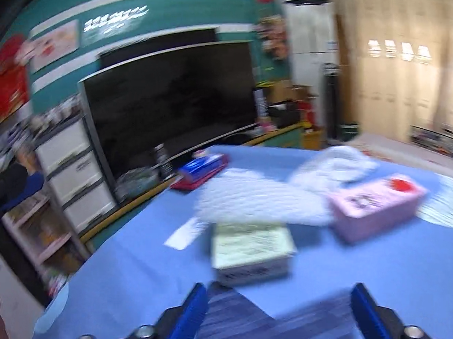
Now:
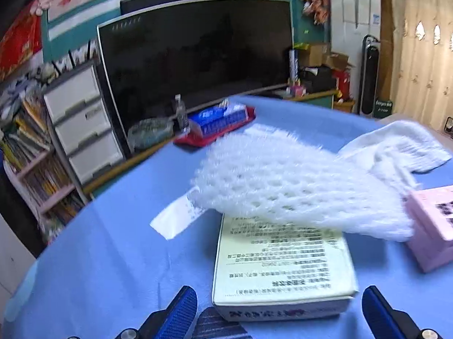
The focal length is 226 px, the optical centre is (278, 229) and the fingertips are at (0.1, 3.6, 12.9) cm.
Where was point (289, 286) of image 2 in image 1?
[256, 254]
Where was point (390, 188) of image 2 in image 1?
[318, 195]
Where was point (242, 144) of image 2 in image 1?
[222, 183]
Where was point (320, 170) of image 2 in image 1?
[268, 192]
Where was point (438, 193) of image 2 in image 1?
[352, 190]
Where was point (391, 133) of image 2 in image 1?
[328, 158]
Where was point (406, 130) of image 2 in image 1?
[340, 153]
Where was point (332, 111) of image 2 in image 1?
[288, 149]
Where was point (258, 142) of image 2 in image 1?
[232, 181]
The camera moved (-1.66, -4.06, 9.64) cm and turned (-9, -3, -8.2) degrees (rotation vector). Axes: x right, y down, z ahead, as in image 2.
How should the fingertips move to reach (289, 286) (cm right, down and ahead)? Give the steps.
Same point in image 1: (256, 254)
Lens distortion: small
Without the rotation = (256, 254) rotated by (9, 3, 8.2) degrees = (267, 216)
Disparity in y = 216 - 286 = -70 px
Pixels from centre = 216 - 229 = -13 px
Depth = (focal length * move down - pixels from centre * move ahead) / disparity = (226 * (-4.06) - (-13) * 9.64) / (-70) = (-917.56 - (-125.32)) / (-70) = -792.24 / (-70) = 11.3 cm
Right of the camera = (x - centre x) * depth / focal length = (289 - 278) * 11.3 / 226 = 0.6 cm
Down from the camera = (y - centre y) * depth / focal length = (286 - 229) * 11.3 / 226 = 2.9 cm
Offset = (right, down, depth) - fingertips = (0.6, 2.9, 11.3) - (0.1, 3.6, 12.9) = (0.5, -0.7, -1.6) cm
Between the fingers? maybe
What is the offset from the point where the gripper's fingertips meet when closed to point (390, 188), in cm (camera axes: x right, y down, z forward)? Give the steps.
Same point in image 1: (318, 195)
Lens distortion: too large to triangulate
Depth: about 15.3 cm
Right of the camera: about 8.4 cm
Down from the camera: about -3.1 cm
Offset = (right, down, depth) - fingertips = (8.4, -3.1, 15.3) - (0.1, 3.6, 12.9) = (8.3, -6.7, 2.4) cm
Between the fingers? no
